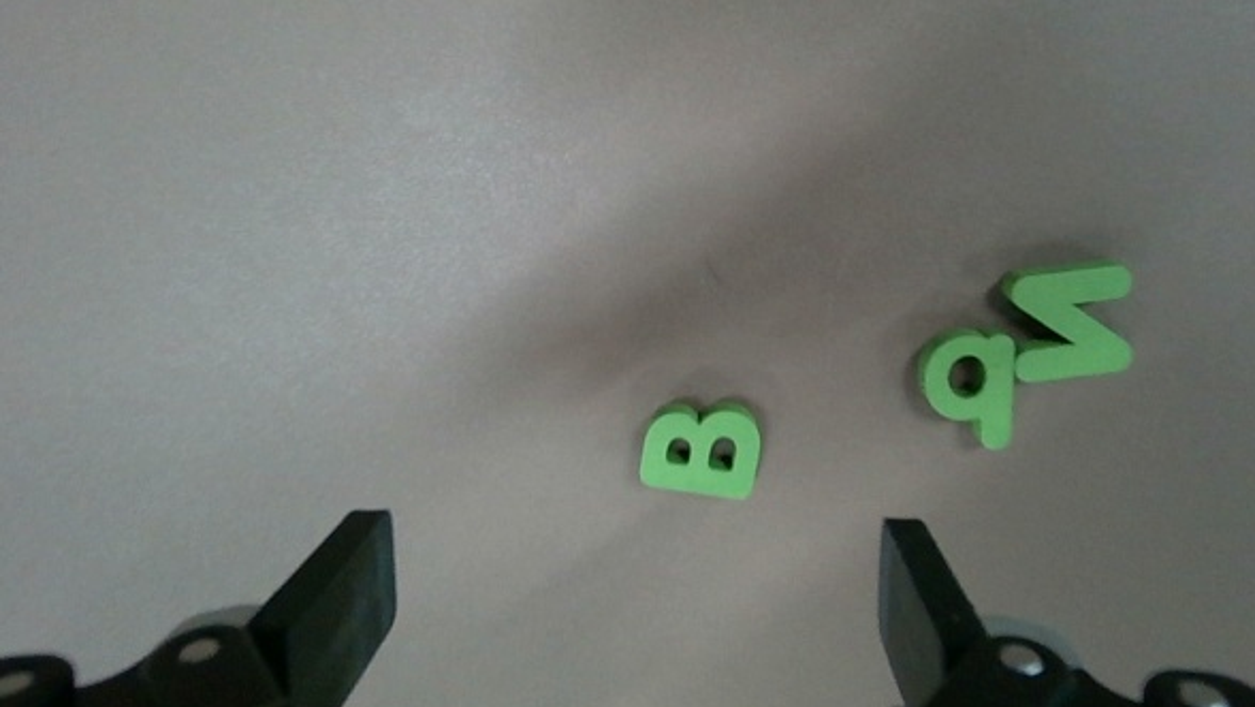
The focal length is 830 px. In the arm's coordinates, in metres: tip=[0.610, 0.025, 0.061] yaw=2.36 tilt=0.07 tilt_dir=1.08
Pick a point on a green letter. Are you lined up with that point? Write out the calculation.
Green letter: pixel (686, 458)
Spot straight below the gripper: (647, 442)
Gap right in the picture ≈ 0.010 m
Gap up in the picture ≈ -0.007 m
Picture right, in the arm's axes = (cos(yaw), sin(yaw)) = (cos(2.36), sin(2.36)) = (-0.710, 0.704)
Picture up, in the arm's axes = (-sin(yaw), cos(yaw)) = (-0.704, -0.710)
Move = gap right × picture right + gap up × picture up = 0.010 × (-0.710, 0.704) + (-0.007) × (-0.704, -0.710) = (-0.002, 0.012) m
Goal = tip + move = (0.610, 0.025) + (-0.002, 0.012) = (0.608, 0.037) m
Distance to move = √((-0.002)² + 0.012²) = 0.012 m
Lined up (within 0.02 m)? 0.012 < 0.02, so yes
